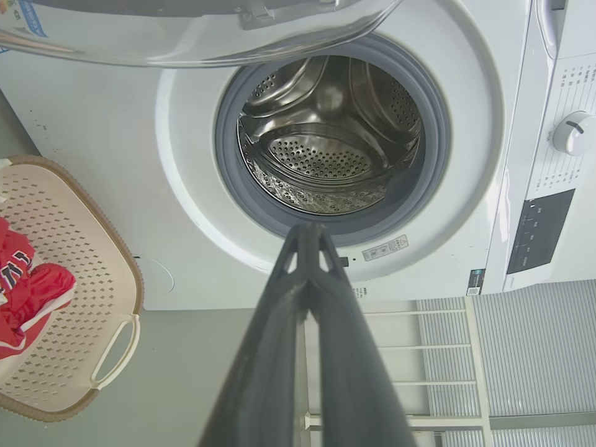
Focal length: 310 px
Say whether the surface at <338, 224> sits closer to the lens than the surface at <303, 112> does. Return a boolean.
true

Now determine: the surface at <103, 339> or the surface at <400, 72>, which is farther from the camera?
the surface at <103, 339>

Is the surface at <60, 131> further away from the camera than the surface at <170, 374>? Return a boolean.
false

From the camera, how far is the surface at <174, 275>? Use centimeters.
62.4 cm

dist the surface at <60, 131> to the surface at <338, 224>? Use centimeters.
46.4 cm

